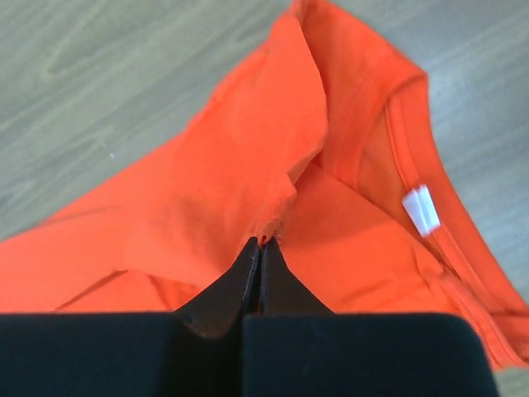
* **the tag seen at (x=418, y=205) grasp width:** 1.6 cm.
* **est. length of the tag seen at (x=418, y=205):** 2.8 cm.
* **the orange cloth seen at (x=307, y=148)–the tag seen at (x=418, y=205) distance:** 8.3 cm.
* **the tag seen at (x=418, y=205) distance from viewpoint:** 25.2 cm.
